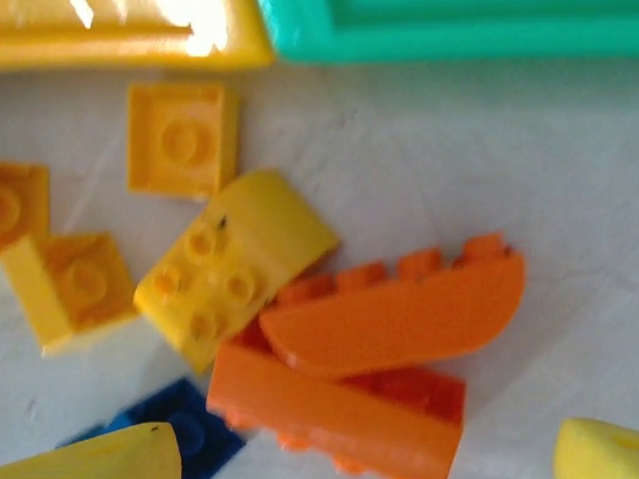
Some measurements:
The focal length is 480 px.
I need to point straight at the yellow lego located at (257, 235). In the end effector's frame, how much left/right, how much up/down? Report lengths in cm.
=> Left 2.9 cm / up 2.2 cm.
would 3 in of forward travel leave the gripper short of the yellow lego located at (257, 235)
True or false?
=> False.
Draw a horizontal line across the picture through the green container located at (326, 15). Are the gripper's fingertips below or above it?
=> Below.
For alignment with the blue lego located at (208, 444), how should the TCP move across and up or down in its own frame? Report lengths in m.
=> Left 0.049 m / down 0.046 m.
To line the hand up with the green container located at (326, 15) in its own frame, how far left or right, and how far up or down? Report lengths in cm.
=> Left 0.8 cm / up 7.5 cm.
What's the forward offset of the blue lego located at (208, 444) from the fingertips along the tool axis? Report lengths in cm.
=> Roughly 4.4 cm.
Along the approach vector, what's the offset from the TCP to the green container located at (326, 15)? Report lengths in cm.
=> Roughly 4.2 cm.
